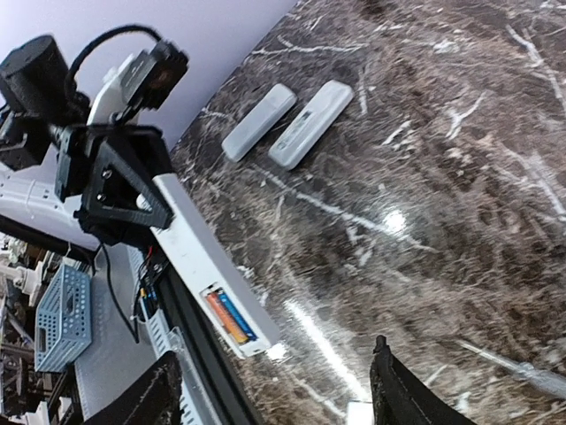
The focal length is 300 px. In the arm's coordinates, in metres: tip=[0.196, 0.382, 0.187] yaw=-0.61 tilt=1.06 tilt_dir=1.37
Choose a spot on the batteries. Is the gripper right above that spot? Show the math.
Batteries: pixel (232, 319)
Spot straight below the gripper: (398, 354)
Offset right in the image ≈ -0.086 m
Offset up in the image ≈ 0.031 m
Image right, in the arm's axes = (cos(yaw), sin(yaw)) = (cos(-0.61), sin(-0.61)) = (0.820, -0.573)
Image up, in the arm's axes = (-sin(yaw), cos(yaw)) = (0.573, 0.820)
Move = offset right × image right + offset up × image up = -0.086 × (0.820, -0.573) + 0.031 × (0.573, 0.820) = (-0.053, 0.075) m
Target = tip + move = (0.196, 0.382) + (-0.053, 0.075) = (0.143, 0.457) m
Length of the move = √((-0.053)² + 0.075²) = 0.092 m
Lined up (within 0.02 m)? 0.092 ≥ 0.02, so no
